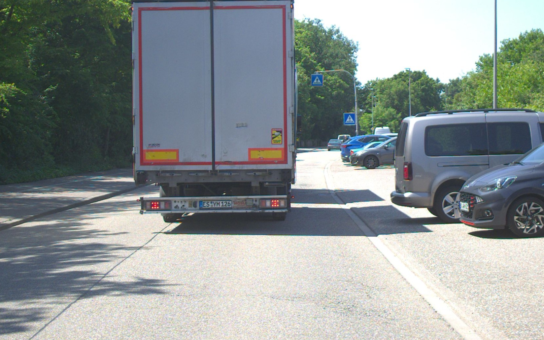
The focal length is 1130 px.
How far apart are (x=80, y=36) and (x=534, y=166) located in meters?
36.9

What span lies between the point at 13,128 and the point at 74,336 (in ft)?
108

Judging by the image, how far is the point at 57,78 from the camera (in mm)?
47759

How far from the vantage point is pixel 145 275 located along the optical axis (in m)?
12.2

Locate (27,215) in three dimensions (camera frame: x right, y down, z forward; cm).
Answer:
(-497, 91, 2300)

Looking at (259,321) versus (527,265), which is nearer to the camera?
(259,321)

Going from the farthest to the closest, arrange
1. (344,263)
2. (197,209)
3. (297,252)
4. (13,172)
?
1. (13,172)
2. (197,209)
3. (297,252)
4. (344,263)

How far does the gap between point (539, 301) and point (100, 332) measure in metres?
4.01

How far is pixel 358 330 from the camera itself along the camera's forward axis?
29.3 ft

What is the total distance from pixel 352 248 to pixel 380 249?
0.37 metres

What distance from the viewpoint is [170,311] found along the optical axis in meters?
9.84

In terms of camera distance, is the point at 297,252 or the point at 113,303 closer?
the point at 113,303

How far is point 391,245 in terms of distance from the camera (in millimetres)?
16077

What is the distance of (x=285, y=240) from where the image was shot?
1671cm

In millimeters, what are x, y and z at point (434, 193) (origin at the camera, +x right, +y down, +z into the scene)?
(2692, 395, 18770)

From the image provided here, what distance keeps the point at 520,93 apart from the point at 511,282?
132ft

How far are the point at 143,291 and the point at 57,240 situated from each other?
6.65 m

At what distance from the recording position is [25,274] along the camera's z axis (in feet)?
42.0

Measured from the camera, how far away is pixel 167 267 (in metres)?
12.9

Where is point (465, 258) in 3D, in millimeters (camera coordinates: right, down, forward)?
(2350, 1062, 13758)

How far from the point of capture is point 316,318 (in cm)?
955

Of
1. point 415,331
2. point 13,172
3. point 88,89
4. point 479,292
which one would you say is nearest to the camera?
point 415,331

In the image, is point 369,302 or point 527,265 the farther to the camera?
point 527,265
